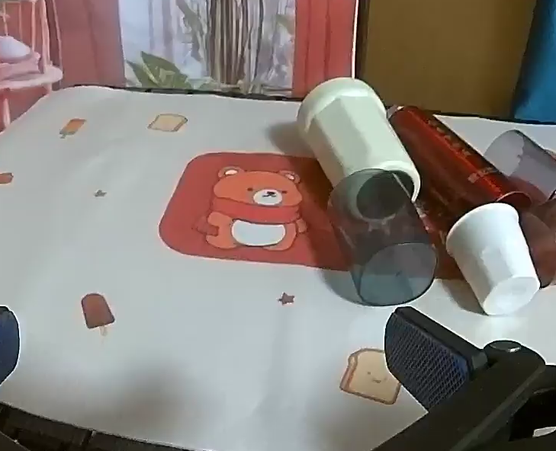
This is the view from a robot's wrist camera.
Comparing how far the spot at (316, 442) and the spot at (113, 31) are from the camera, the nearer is the spot at (316, 442).
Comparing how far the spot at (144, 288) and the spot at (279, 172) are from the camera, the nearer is the spot at (144, 288).
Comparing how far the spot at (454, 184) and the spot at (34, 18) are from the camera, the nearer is the spot at (454, 184).
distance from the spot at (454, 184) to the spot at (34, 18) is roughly 0.703 m
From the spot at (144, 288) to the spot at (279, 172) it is 0.207 m.
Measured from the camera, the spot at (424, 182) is 0.532 m away.
